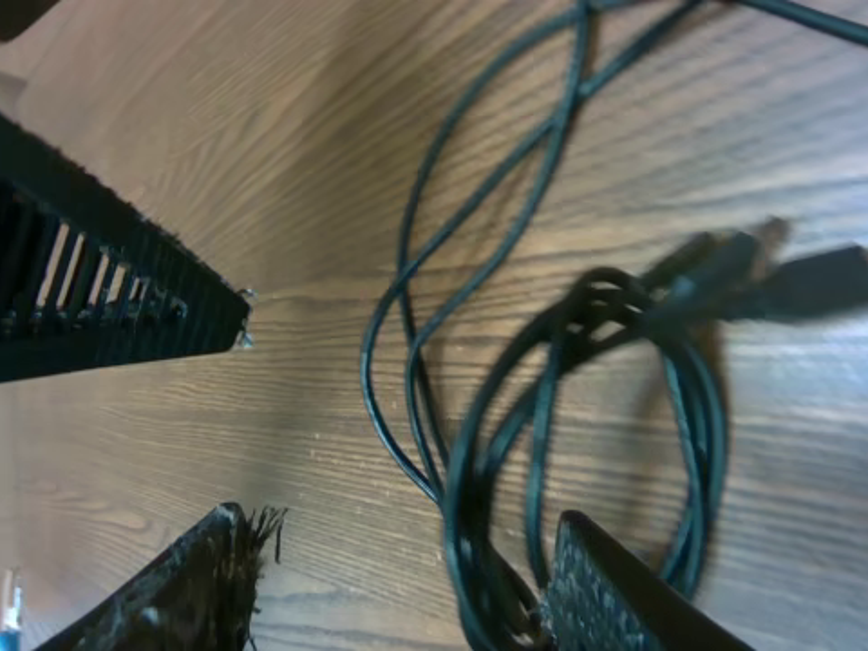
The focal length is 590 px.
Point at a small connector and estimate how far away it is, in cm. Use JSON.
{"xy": [838, 281], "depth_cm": 15.5}
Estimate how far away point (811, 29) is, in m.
0.161
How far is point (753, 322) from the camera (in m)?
0.170
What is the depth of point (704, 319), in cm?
17.9
